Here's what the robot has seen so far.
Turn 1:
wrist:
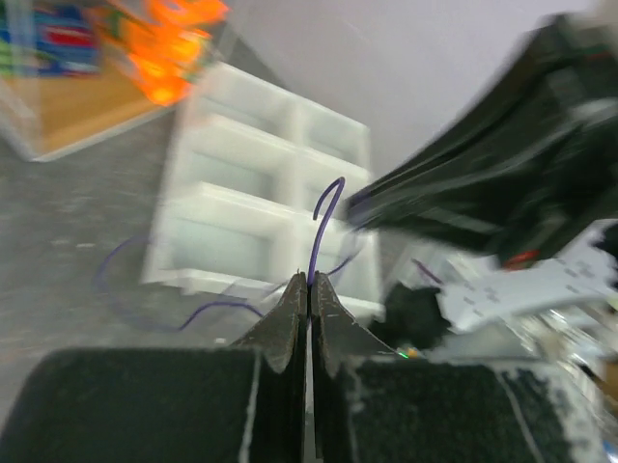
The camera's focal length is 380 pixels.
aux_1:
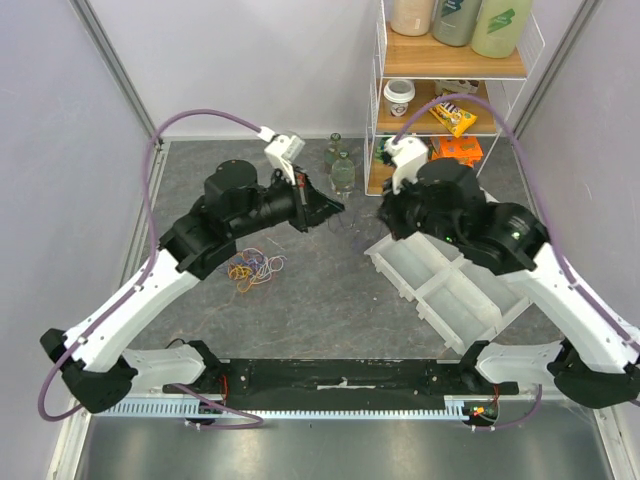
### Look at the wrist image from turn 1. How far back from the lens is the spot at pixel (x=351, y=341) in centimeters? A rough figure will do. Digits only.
8

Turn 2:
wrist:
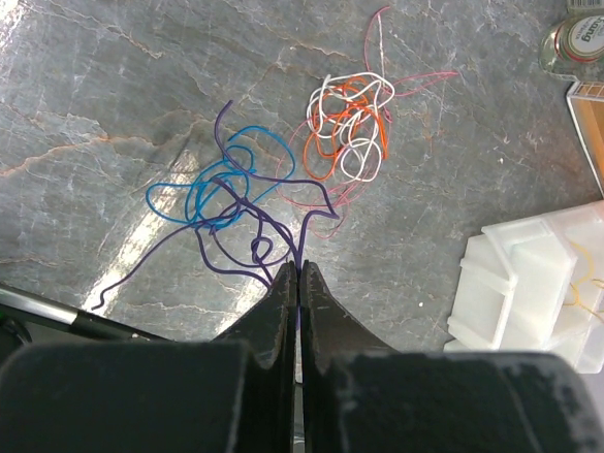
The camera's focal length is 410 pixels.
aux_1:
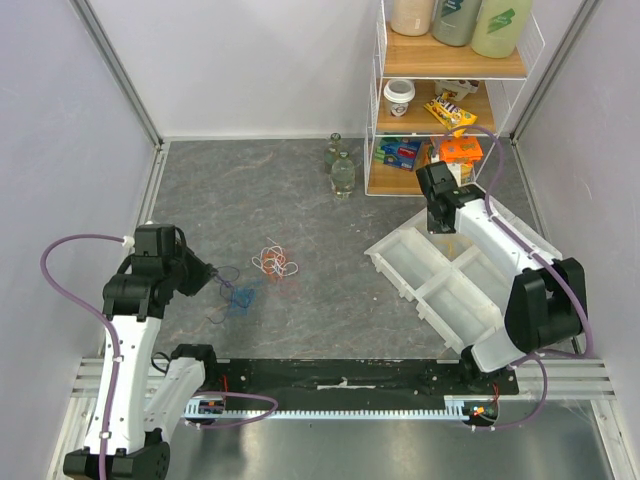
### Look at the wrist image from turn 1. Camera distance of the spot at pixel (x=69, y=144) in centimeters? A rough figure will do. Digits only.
49

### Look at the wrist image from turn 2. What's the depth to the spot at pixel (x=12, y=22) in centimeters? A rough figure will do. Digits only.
23

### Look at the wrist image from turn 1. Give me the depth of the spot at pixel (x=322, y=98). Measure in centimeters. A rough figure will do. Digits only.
81

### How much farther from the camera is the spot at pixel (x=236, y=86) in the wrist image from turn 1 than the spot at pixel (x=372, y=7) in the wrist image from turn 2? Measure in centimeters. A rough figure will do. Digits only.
29

